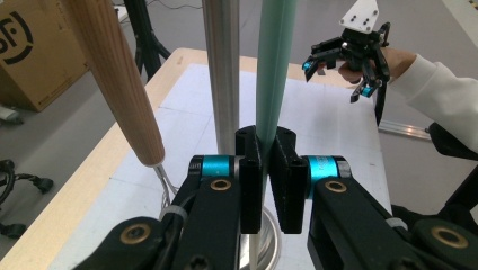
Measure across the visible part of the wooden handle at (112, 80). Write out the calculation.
True span: about 1.7 cm
Opposite edges: (99, 86), (138, 71)
Span in the image = sqrt((138 - 99)^2 + (86 - 71)^2) = 42 px
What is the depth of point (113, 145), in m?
0.51
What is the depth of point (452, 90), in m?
0.45
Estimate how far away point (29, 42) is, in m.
1.31
